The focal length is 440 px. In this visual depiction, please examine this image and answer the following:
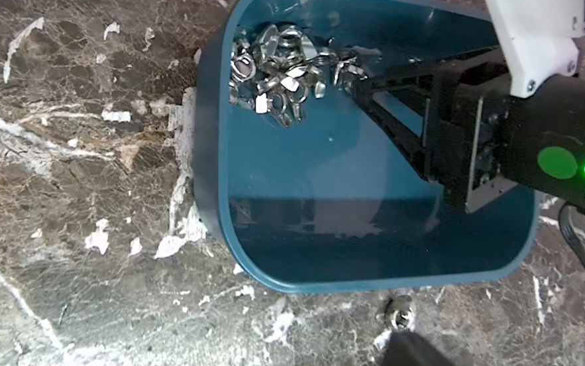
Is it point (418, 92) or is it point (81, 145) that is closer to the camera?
point (81, 145)

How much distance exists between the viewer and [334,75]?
337 millimetres

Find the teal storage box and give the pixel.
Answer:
[212,154]

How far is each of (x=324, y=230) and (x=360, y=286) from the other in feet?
0.227

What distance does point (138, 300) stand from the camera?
0.271m

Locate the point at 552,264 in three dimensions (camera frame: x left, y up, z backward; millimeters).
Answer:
(-219, -61, -491)

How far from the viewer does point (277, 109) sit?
12.17 inches

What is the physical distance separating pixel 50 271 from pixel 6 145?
7.2cm

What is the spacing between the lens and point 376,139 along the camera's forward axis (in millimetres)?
367

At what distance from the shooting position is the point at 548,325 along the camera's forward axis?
488 millimetres

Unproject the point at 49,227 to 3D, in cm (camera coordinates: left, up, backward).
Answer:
(13.9, -2.6, -23.7)

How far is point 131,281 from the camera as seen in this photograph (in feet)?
0.878

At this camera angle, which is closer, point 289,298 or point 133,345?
point 133,345

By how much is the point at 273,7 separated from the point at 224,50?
0.071m

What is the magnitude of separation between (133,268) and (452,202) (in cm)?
18.0

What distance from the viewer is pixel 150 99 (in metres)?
0.267

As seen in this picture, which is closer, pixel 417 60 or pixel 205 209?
pixel 205 209

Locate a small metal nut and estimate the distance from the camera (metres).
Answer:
[401, 313], 0.386 metres

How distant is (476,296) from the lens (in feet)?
1.430
